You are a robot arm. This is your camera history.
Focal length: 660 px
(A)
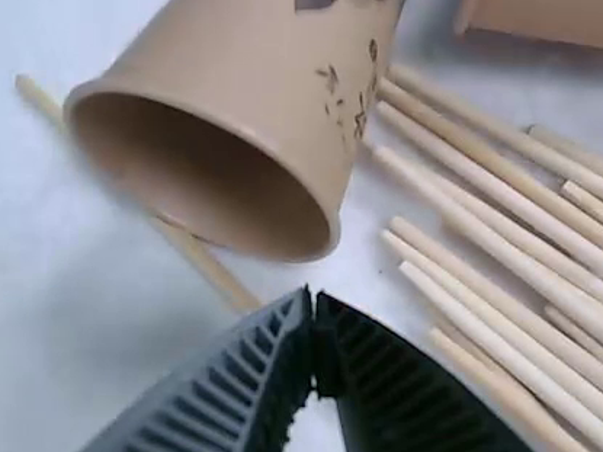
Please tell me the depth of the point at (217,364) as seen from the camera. Estimated at 11.1 centimetres.
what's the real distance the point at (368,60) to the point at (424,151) approx 4.2 centimetres
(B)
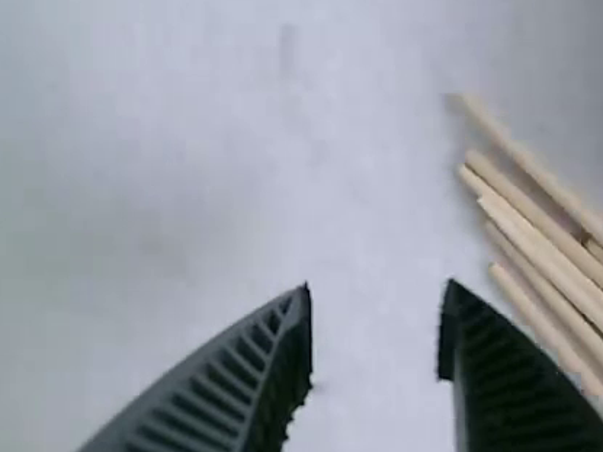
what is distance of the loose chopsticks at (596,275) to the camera The camera is 19.9 centimetres from the loose chopsticks at (596,275).
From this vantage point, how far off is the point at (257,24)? Looks like 21.5 centimetres.
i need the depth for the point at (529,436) Its depth is about 9.1 centimetres.
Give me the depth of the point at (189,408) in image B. It's 10.0 centimetres away.
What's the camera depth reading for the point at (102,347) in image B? Somewhere near 22.9 centimetres.
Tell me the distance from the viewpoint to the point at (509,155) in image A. 17.7 centimetres or so.
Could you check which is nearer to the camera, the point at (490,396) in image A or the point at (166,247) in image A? The point at (490,396) in image A.
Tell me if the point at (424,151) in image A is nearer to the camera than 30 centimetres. Yes.
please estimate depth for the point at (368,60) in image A I'd say 14.9 centimetres.
